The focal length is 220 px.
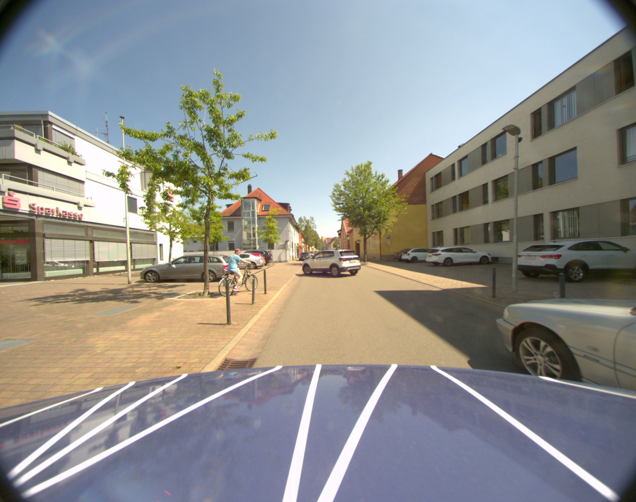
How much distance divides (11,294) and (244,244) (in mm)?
24682

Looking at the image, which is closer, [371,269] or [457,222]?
[371,269]

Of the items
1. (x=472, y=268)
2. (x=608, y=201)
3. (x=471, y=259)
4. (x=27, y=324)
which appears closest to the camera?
(x=27, y=324)

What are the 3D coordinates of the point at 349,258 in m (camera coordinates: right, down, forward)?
(1.64, 0.28, 12.07)

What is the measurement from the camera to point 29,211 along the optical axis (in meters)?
11.2

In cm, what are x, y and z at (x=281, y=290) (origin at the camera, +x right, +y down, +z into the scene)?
(-165, 160, 970)

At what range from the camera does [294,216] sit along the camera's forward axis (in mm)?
35289

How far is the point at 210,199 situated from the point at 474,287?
10.8m

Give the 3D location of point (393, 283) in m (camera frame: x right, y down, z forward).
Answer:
(3.53, 1.42, 10.56)

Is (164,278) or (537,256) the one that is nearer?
(537,256)

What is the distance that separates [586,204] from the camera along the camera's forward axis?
11583mm

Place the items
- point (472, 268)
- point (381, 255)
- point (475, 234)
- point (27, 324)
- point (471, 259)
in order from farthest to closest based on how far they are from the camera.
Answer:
point (381, 255) → point (475, 234) → point (471, 259) → point (472, 268) → point (27, 324)

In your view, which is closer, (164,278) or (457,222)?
(164,278)

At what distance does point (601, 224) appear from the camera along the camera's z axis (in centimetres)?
1105

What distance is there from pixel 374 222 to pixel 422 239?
21.5ft

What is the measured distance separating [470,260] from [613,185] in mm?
7586

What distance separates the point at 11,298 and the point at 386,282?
14.8m

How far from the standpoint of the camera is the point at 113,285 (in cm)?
1109

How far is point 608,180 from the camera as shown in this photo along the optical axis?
35.0 ft

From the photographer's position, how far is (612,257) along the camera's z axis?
26.9ft

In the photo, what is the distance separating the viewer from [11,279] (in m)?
11.6

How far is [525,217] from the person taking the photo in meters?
15.0

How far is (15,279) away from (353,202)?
77.5 feet
